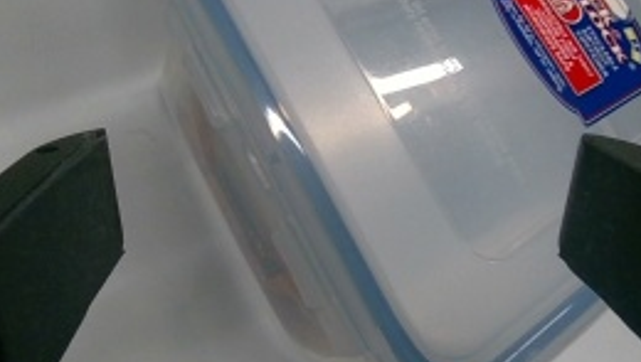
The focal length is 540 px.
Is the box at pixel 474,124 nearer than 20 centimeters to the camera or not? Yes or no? yes
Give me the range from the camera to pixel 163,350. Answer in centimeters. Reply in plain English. In this image, the depth of pixel 163,350 is roughly 14.6 centimeters.
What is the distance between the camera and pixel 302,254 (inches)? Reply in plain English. Seen from the camera, pixel 302,254 lies at a depth of 4.2 inches.
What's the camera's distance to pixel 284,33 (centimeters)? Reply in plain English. The camera is separated from pixel 284,33 by 11.4 centimeters.
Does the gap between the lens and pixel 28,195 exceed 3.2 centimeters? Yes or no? yes
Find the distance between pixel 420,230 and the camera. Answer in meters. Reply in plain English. The camera sees pixel 420,230 at a depth of 0.111 meters.
